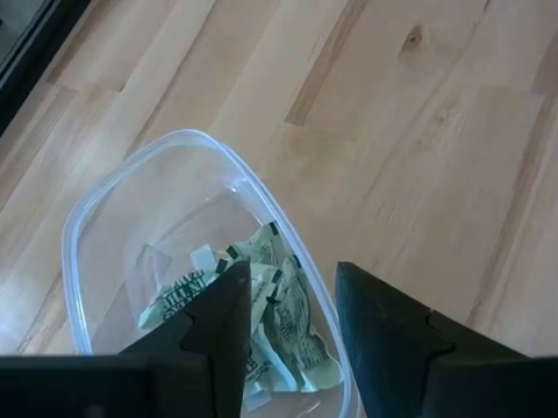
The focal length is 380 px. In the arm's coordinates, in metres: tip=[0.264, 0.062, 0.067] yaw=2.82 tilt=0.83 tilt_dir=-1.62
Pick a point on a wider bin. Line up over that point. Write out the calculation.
Wider bin: pixel (183, 199)
Spot straight below the gripper: (325, 314)
Error right in the picture ≈ -0.076 m
Error up in the picture ≈ 0.070 m
Picture right, in the arm's axes = (cos(yaw), sin(yaw)) = (cos(2.82), sin(2.82)) = (-0.949, 0.316)
Picture up, in the arm's axes = (-sin(yaw), cos(yaw)) = (-0.316, -0.949)
Move = error right · picture right + error up · picture up = -0.076 · (-0.949, 0.316) + 0.070 · (-0.316, -0.949) = (0.050, -0.090) m
Goal = tip + move = (0.264, 0.062) + (0.050, -0.090) = (0.314, -0.028) m
Distance to move = √(0.050² + (-0.090)²) = 0.103 m
Lined up before moving (within 0.02 m)? 0.103 ≥ 0.02, so no
